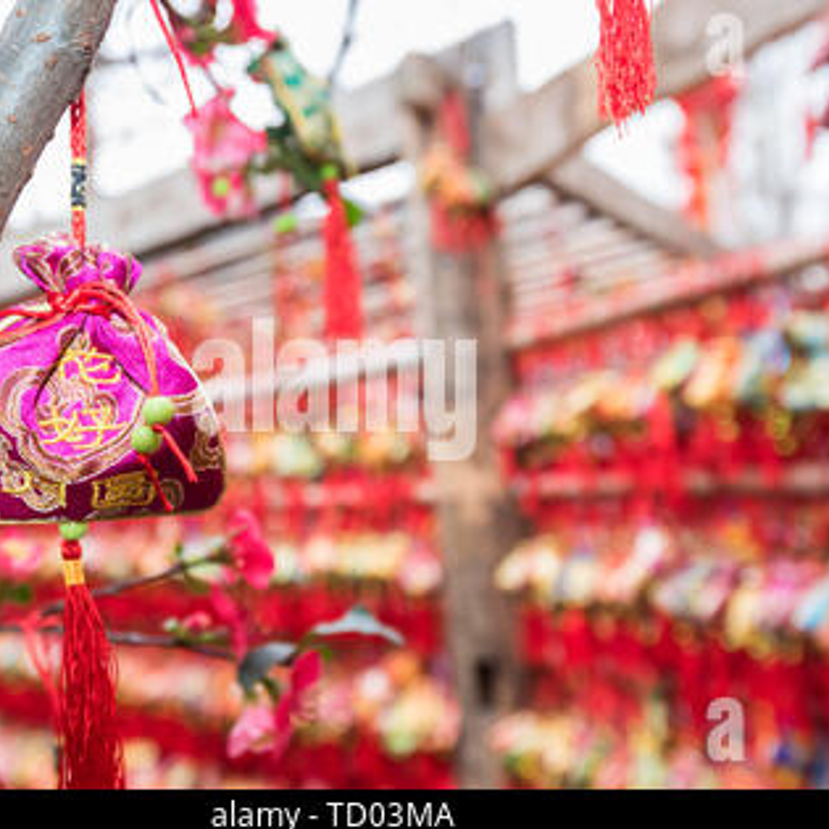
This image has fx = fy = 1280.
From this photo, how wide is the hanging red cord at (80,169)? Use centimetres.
0.4 cm

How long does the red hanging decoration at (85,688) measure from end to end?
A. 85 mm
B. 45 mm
A

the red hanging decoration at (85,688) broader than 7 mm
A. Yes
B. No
A

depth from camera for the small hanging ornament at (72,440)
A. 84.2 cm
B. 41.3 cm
B

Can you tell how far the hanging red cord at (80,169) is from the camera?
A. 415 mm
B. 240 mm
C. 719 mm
A

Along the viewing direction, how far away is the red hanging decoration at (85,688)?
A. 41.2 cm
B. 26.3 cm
A

